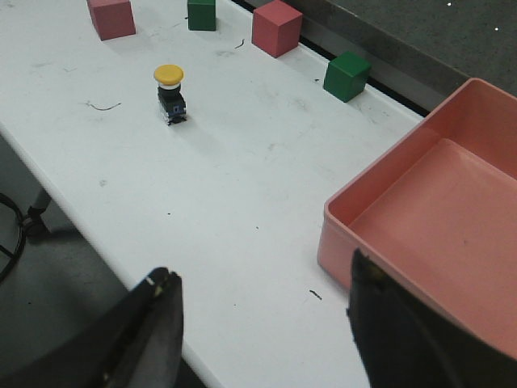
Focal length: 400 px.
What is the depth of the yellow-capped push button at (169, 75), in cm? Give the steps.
Physical size ≈ 3.6 cm
Edge pixels: (154, 75), (182, 75)
Size in pixels = 182 - 154 = 28 px
Distance from the camera = focal length · physical size / size in pixels = 400 · 3.6 / 28 = 51.4 cm
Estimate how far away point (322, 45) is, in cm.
68.8
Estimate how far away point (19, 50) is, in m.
0.644
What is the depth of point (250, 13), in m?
0.763
